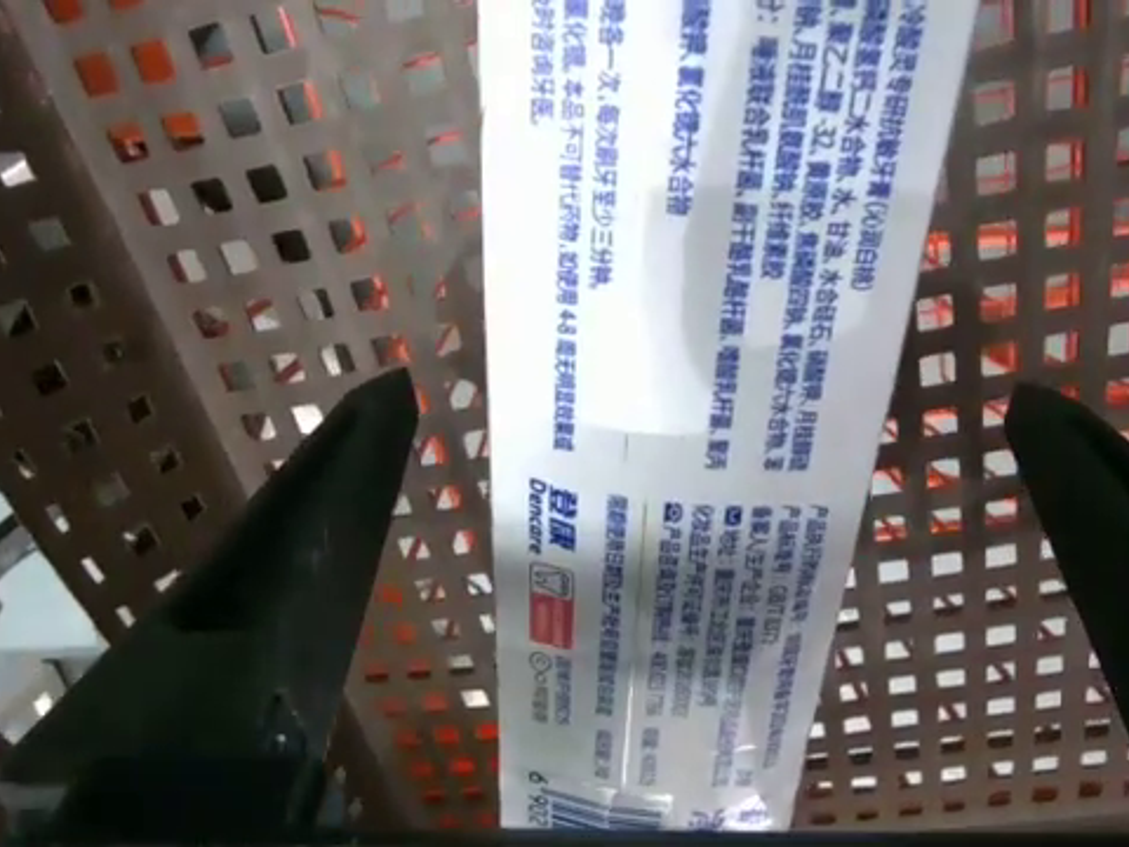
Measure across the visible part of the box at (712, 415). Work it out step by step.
Actual size ≈ 4.2 cm
Edges: (490, 415), (885, 415)
Size in the image = 885 - 490 = 395 px
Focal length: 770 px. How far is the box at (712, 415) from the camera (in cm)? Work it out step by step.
Depth = focal length × actual size / size in the image = 770 × 4.2 / 395 = 8.2 cm
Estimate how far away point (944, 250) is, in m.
0.136
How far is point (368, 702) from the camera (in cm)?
18.9
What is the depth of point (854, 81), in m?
0.067
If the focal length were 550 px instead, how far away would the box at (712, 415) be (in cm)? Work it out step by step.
Depth = focal length × actual size / size in the image = 550 × 4.2 / 395 = 5.8 cm
